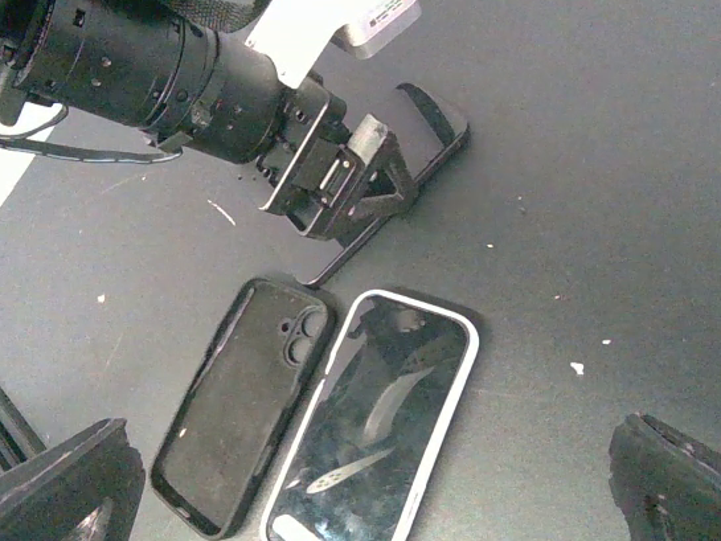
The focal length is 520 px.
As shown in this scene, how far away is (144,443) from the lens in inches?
13.80

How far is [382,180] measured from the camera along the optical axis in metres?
0.291

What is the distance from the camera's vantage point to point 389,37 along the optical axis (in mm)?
252

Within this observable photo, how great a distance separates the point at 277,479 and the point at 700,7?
1.169 ft

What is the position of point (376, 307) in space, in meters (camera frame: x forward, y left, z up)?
(0.301, -0.009, -0.021)

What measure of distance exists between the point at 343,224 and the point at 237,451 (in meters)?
0.155

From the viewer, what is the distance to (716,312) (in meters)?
0.228

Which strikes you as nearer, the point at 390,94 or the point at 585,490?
the point at 585,490

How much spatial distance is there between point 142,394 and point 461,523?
9.45 inches

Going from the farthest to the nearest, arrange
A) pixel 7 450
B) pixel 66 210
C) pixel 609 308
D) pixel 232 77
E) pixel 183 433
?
pixel 66 210 > pixel 7 450 > pixel 183 433 > pixel 609 308 > pixel 232 77

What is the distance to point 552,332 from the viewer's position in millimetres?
257

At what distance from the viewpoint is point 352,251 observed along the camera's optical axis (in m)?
0.329

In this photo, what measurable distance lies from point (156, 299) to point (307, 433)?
0.581 ft

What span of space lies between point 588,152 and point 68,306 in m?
0.424

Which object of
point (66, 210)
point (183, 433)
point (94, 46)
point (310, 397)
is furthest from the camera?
point (66, 210)

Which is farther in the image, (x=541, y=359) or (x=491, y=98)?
(x=491, y=98)

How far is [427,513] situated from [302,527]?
72 millimetres

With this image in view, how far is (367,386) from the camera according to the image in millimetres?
287

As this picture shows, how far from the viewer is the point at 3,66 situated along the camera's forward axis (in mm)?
183

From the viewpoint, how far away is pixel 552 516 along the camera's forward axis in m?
0.228

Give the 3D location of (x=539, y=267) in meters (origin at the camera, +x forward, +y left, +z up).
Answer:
(0.272, -0.094, 0.001)

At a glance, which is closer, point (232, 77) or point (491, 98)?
point (232, 77)

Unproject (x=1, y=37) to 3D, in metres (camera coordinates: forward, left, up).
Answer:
(0.178, 0.125, 0.081)
